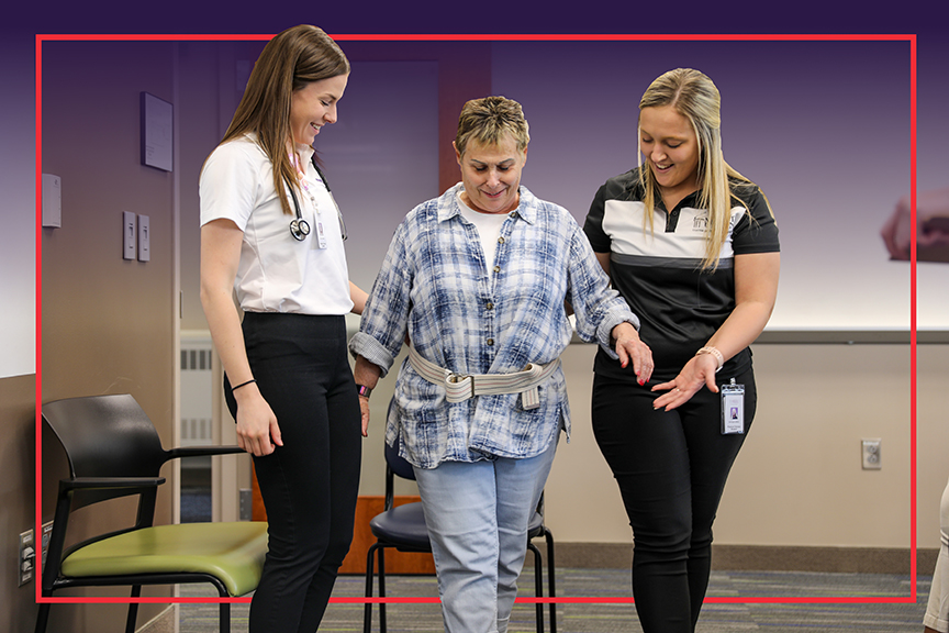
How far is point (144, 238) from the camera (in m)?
2.197
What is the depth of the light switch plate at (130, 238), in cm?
212.5
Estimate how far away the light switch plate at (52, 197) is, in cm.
183.6
